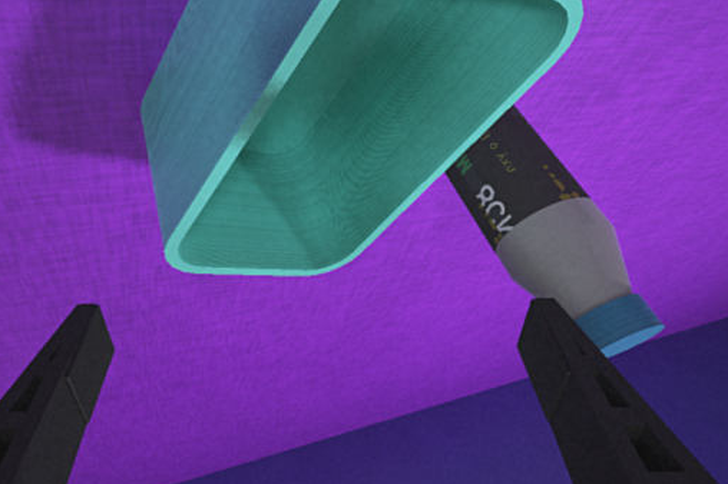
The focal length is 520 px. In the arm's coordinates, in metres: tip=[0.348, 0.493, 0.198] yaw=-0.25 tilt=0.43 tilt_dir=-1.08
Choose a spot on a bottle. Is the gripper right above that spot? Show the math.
Bottle: at (551, 232)
Spot straight below the gripper: (213, 32)
Error right in the picture ≈ 0.109 m
Error up in the picture ≈ -0.065 m
Picture right, in the arm's axes = (cos(yaw), sin(yaw)) = (cos(-0.25), sin(-0.25)) = (0.969, -0.247)
Picture up, in the arm's axes = (-sin(yaw), cos(yaw)) = (0.247, 0.969)
Move = error right × picture right + error up × picture up = 0.109 × (0.969, -0.247) + (-0.065) × (0.247, 0.969) = (0.090, -0.090) m
Target = tip + move = (0.348, 0.493) + (0.090, -0.090) = (0.438, 0.403) m
Length of the move = √(0.090² + (-0.090)²) = 0.127 m
Lined up (within 0.02 m)? 0.127 ≥ 0.02, so no
